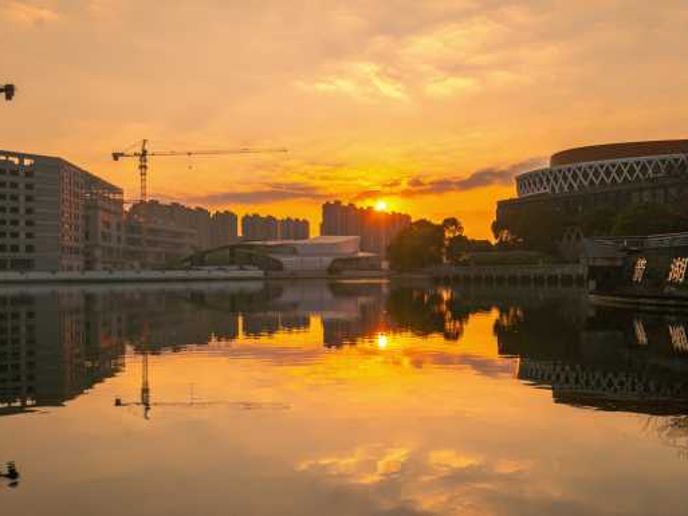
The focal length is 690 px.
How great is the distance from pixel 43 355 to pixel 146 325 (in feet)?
41.3

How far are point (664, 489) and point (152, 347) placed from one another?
19.6m

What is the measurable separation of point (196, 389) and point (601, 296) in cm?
3950

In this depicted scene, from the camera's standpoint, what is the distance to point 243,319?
3785 centimetres

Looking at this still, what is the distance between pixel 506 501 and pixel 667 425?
4980 millimetres

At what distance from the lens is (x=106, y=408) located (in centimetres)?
1420

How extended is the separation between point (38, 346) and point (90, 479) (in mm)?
17391

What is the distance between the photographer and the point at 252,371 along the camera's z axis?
1871cm

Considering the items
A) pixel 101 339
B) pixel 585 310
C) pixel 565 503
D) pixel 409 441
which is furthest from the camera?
pixel 585 310

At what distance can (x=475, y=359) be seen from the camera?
20.4 meters

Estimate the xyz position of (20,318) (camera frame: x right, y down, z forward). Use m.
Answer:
(-17.68, 3.31, 39.32)

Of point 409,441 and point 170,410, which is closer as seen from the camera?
point 409,441

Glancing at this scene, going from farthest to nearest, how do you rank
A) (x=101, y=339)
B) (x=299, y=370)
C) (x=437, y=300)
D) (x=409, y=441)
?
(x=437, y=300) > (x=101, y=339) > (x=299, y=370) > (x=409, y=441)

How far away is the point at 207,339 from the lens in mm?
27340

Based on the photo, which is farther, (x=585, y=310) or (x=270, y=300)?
(x=270, y=300)

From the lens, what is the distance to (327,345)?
83.1 feet

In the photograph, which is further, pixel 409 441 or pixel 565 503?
pixel 409 441

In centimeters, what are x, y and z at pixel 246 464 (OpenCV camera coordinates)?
(-138, 292, 992)

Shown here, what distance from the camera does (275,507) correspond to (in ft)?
26.6

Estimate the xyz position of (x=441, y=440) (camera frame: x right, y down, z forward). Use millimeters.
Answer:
(1562, 2908, 11001)

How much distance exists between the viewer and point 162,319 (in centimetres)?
3860

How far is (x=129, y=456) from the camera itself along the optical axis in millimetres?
10525

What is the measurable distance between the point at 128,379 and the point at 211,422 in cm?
588
